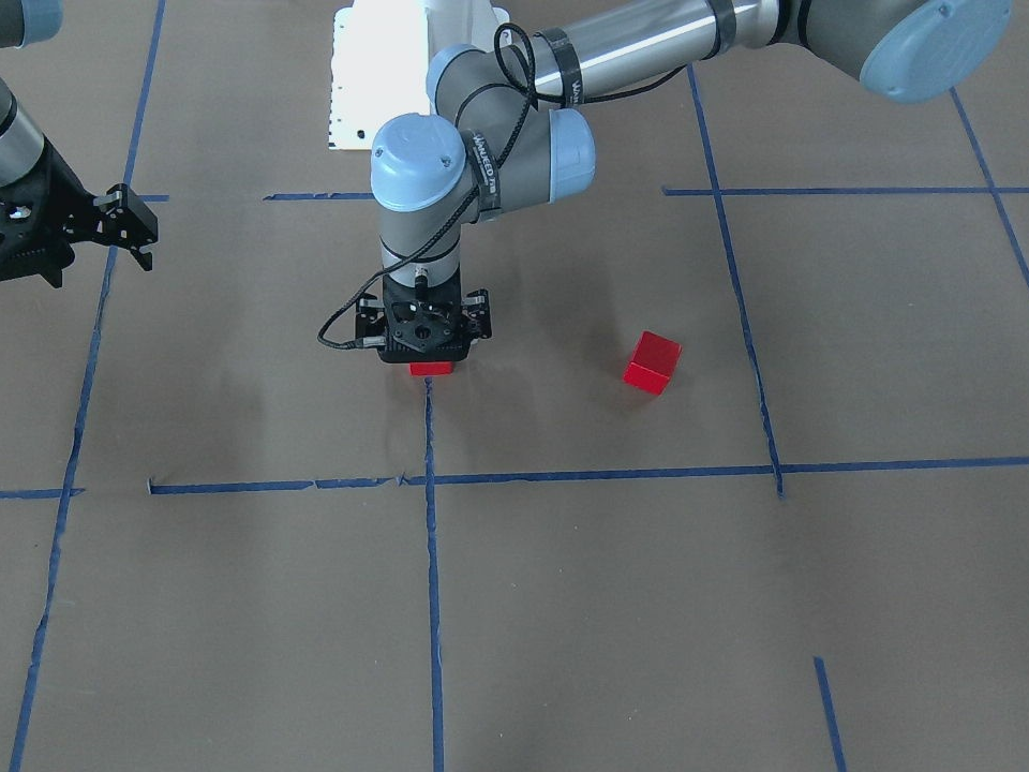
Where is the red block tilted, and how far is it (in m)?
(651, 368), 0.849 m
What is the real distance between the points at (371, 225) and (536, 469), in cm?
39.2
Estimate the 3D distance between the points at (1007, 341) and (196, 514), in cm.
101.0
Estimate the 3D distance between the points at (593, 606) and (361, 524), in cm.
26.4
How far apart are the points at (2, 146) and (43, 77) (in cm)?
62.1
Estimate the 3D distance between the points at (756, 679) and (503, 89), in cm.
63.0
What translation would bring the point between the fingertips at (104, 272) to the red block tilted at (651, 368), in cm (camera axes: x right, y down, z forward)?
57.9, 9.4, 9.5
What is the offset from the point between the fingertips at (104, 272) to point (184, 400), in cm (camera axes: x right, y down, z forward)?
4.0, 13.1, 10.6
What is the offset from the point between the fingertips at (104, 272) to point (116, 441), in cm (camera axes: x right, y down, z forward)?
-3.1, 17.7, 8.7
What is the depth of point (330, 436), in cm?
85.2
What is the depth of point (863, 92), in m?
1.113
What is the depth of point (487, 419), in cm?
87.0
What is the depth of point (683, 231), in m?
0.995
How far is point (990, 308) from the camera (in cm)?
96.6
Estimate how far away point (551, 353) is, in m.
0.912
